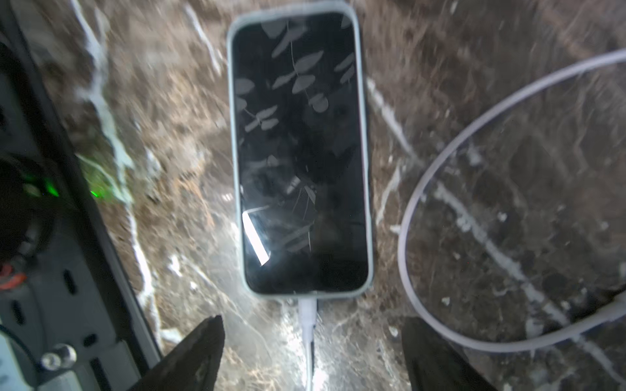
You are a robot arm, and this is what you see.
Q1. Which of these is closer to the viewer: the spot at pixel x=531, y=292 or the spot at pixel x=107, y=192?
A1. the spot at pixel x=531, y=292

Q2. From the camera, how far is the spot at pixel x=443, y=241?
A2. about 125 mm

Q3. I'm wondering how far the spot at pixel x=531, y=292 is from the spot at pixel x=409, y=215.
A3. about 76 mm

Q4. Work out how far the spot at pixel x=539, y=188 is from the camera's viewpoint.
A4. about 121 mm

Q5. Find the depth of the spot at pixel x=561, y=190.
A5. about 120 mm

Q6. depth of the spot at pixel x=353, y=95
A6. about 123 mm

Q7. What's the range from the camera to the spot at pixel x=409, y=215?
A7. about 126 mm

